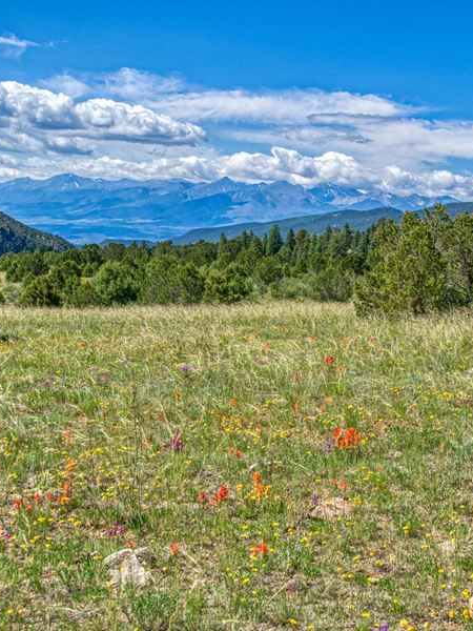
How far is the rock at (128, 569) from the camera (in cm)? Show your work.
Opposite edges: (104, 563), (143, 563)
Physical span ≈ 30.0 cm
Span in the image = 143 - 104 = 39 px
Focal length ≈ 580 px
Distance = focal length · physical span / span in the image = 580 · 30.0 / 39 = 446.2 cm
